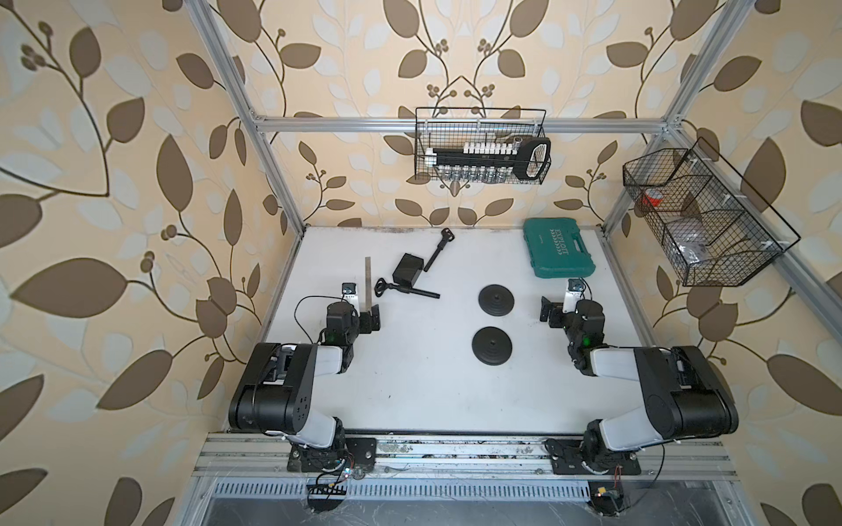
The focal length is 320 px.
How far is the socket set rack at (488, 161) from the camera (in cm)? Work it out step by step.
Edge pixels: (487, 141), (489, 181)
Actual size: about 11.2 cm
Size in the image = sqrt((489 - 487)^2 + (181 - 141)^2) = 40 px
Distance = focal length * actual size / size in the image = 320 * 11.2 / 40 = 89.6 cm
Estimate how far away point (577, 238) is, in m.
1.161
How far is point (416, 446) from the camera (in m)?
0.776
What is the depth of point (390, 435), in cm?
79.8
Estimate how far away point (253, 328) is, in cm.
97.8
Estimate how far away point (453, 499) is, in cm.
70.4
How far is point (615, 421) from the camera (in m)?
0.617
